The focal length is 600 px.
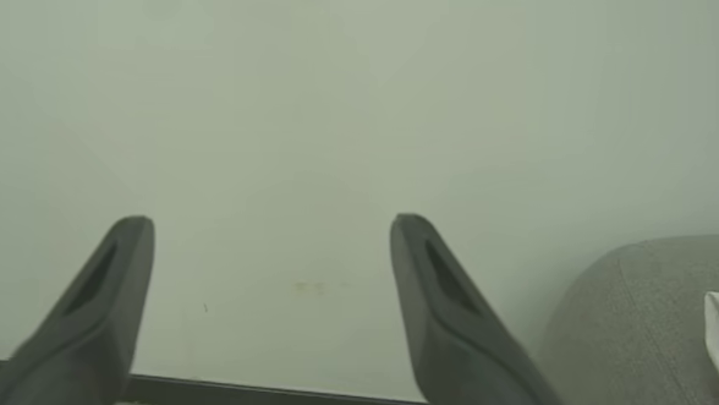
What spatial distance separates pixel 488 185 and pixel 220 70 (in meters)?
0.289

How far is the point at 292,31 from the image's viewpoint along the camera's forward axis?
0.555 meters

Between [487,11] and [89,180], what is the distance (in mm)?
454

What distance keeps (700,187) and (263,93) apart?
1.393ft

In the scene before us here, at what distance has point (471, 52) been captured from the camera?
550mm

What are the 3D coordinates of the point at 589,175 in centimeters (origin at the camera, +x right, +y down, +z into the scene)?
(22.0, -2.6, 59.0)

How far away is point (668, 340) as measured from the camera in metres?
0.426

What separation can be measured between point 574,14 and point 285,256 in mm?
373

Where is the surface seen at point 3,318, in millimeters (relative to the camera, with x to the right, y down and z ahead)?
(-485, 158, 754)

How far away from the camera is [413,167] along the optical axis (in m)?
0.605

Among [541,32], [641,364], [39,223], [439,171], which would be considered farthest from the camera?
[39,223]

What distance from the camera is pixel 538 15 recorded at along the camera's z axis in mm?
531

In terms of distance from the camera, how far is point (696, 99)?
54.9cm

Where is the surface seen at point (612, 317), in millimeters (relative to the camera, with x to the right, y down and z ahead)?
(196, 90, 479)

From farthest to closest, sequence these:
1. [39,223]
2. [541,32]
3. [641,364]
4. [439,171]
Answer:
[39,223] > [439,171] > [541,32] > [641,364]

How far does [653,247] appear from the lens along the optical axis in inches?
21.00

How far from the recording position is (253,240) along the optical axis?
662 millimetres

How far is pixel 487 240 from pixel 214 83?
32.3cm

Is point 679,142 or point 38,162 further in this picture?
point 38,162

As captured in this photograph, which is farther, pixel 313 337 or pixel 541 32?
pixel 313 337

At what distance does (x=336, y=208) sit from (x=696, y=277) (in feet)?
1.072

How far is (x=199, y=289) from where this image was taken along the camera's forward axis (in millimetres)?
700

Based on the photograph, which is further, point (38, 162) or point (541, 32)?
point (38, 162)
